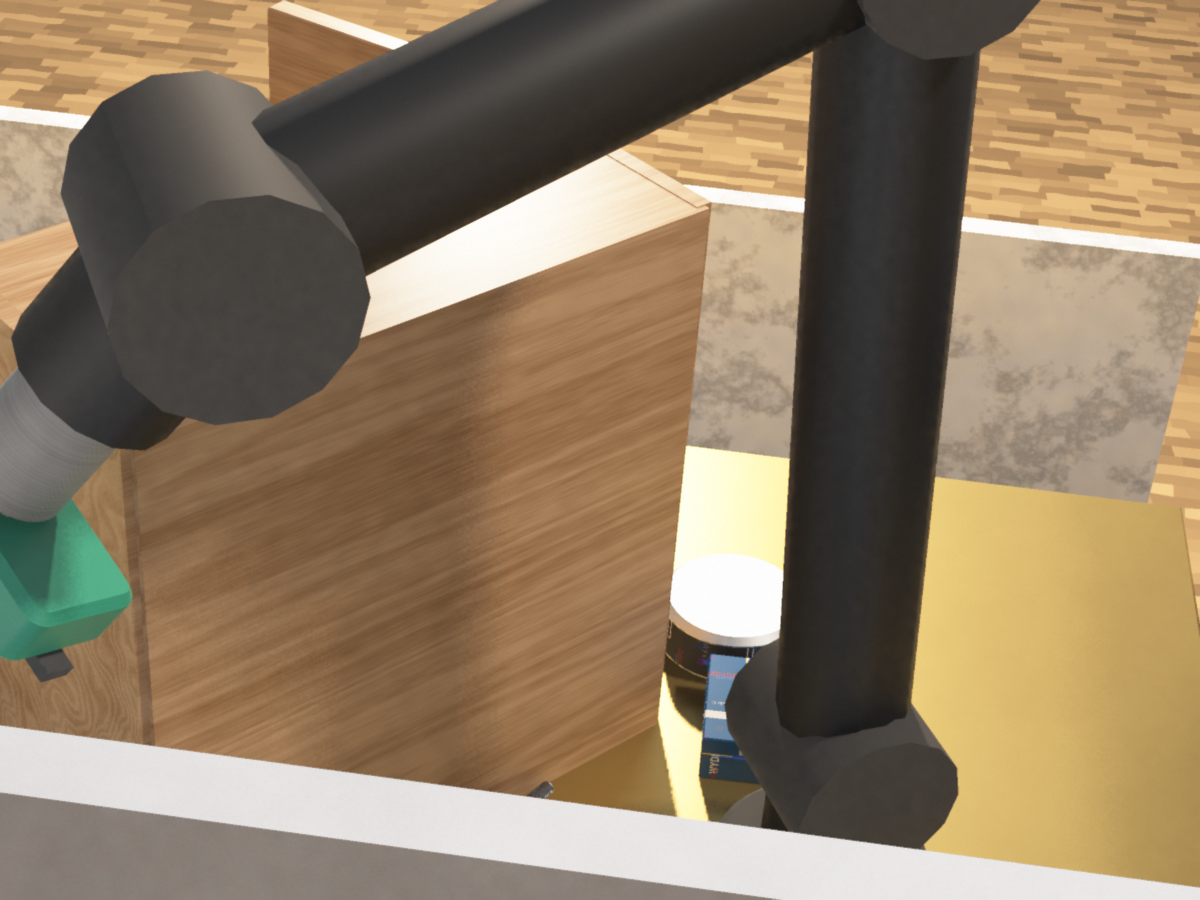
Give me the direct distance from the can near column 722, row 609 to the spot at pixel column 1001, row 813. Round it.
Answer:
0.2 meters
how far apart the spot at pixel column 1004, row 46 and the spot at pixel column 1087, row 591
Round it.
Answer:
3.0 meters
Tell me which of the spot at pixel column 1004, row 46 and the can near column 722, row 609 is more distant from the lens.
Answer:
The spot at pixel column 1004, row 46
Let me know whether the spot at pixel column 623, row 738 is farther from the camera than 0.5 meters. Answer yes or no.
Answer:
Yes
the spot at pixel column 51, row 142 or the spot at pixel column 1001, row 813 nearer to camera
Answer:
The spot at pixel column 1001, row 813
how far away is the spot at pixel column 51, row 142 from the spot at pixel column 341, row 752
Round it.
Answer:
0.7 meters
Depth to the spot at pixel column 341, row 752, please. Round it.
Answer:
1.1 meters
